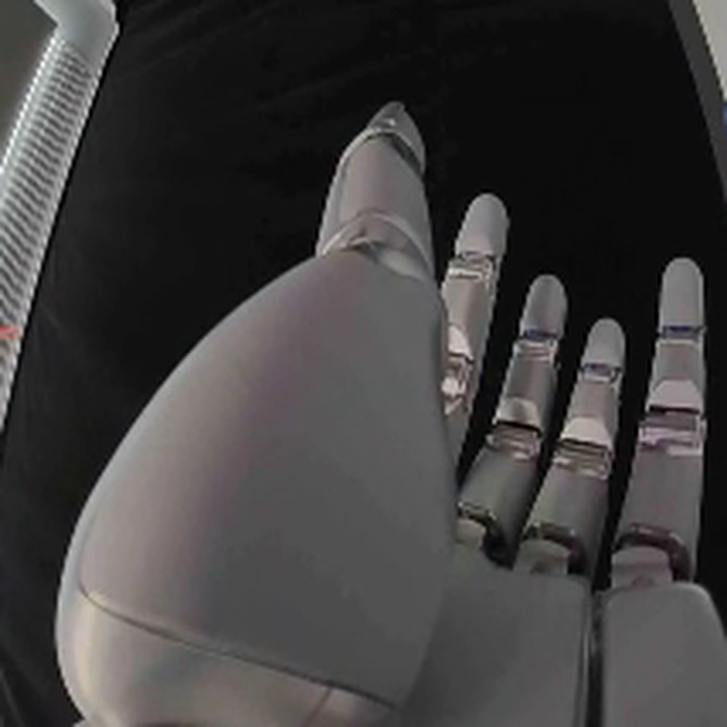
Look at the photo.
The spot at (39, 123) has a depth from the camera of 1168 millimetres.
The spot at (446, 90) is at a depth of 749 millimetres.
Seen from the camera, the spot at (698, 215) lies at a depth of 547 millimetres.
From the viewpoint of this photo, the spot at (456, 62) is 751 millimetres away.
